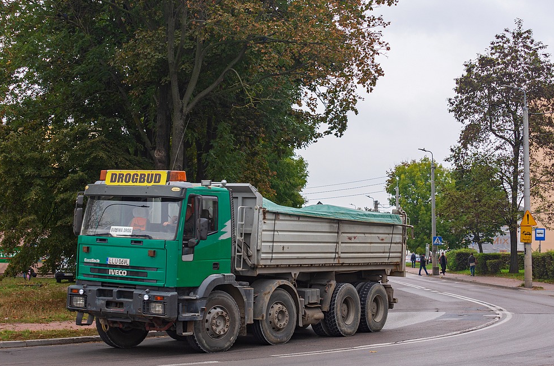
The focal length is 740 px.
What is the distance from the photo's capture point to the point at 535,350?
13.9 m

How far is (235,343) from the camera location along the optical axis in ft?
48.0

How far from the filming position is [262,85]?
24.7m

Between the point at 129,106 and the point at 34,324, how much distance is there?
10.4 m

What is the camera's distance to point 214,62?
78.5 ft

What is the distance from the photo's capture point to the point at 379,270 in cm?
1816

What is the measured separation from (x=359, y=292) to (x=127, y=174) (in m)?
6.66

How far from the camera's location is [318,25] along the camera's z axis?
21551 millimetres

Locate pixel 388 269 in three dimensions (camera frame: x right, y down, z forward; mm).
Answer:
(2794, 2157, 18502)

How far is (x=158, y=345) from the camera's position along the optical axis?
1433 cm

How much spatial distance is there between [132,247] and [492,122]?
4235 centimetres

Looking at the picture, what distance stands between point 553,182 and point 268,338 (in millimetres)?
39416

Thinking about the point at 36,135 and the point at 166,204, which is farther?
the point at 36,135

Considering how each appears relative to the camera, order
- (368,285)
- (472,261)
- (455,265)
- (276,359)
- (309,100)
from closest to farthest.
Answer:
(276,359) < (368,285) < (309,100) < (472,261) < (455,265)

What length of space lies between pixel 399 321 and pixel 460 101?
3443 cm

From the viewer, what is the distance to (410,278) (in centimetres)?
4988

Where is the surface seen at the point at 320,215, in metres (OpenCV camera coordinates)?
(0.92, 0.69, 15.51)

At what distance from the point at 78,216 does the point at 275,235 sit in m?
3.68

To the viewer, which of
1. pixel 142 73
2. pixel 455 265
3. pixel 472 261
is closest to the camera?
pixel 142 73

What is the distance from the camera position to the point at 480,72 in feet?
168

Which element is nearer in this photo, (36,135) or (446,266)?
(36,135)

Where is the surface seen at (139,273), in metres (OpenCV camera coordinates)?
(-2.30, 1.52, 12.37)

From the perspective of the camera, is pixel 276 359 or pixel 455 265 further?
pixel 455 265
